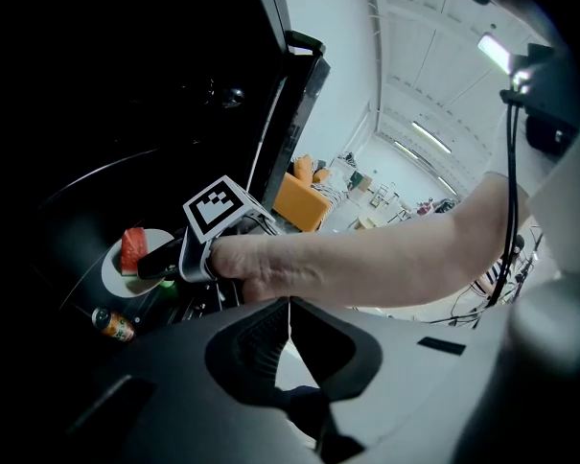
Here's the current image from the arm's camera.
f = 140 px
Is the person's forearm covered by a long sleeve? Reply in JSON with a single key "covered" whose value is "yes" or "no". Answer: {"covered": "no"}
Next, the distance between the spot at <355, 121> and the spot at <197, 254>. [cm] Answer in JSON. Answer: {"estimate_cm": 339.2}
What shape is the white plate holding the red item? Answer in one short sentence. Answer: The plate is round.
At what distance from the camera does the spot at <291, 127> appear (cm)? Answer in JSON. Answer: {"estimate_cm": 18.2}
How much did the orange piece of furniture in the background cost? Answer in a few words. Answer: Can't tell from the photo.
